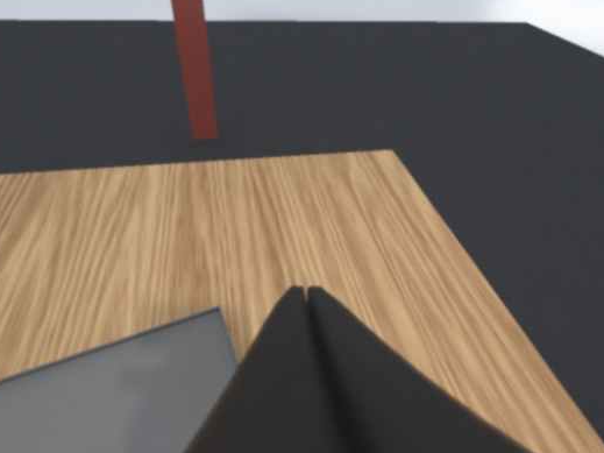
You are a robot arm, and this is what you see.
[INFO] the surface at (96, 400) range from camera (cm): 30
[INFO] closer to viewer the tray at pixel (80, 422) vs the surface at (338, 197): tray at pixel (80, 422)
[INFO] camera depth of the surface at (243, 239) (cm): 46
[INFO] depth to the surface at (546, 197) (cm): 200
